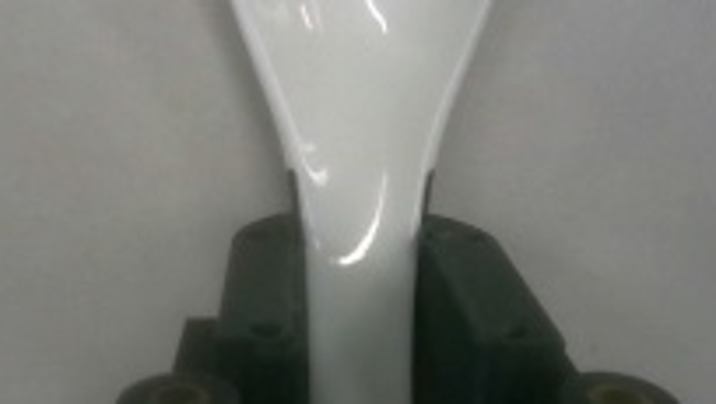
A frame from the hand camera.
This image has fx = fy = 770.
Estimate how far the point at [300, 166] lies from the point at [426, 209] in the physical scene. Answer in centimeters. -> 1.6 centimeters.
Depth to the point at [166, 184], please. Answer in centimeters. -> 11.2 centimeters.
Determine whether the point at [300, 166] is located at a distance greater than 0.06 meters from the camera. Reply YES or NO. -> YES.
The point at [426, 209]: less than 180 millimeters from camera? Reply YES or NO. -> YES.
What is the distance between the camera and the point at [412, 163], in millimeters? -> 89 millimeters.
